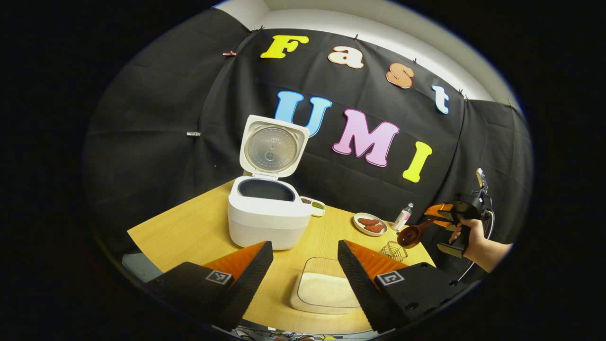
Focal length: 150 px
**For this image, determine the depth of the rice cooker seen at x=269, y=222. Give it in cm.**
34.4

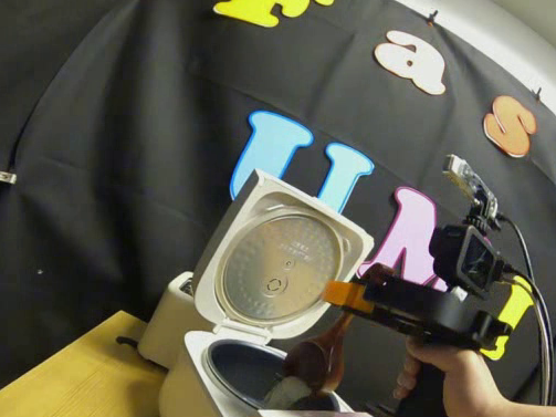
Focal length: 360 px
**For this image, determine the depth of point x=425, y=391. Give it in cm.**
24.1

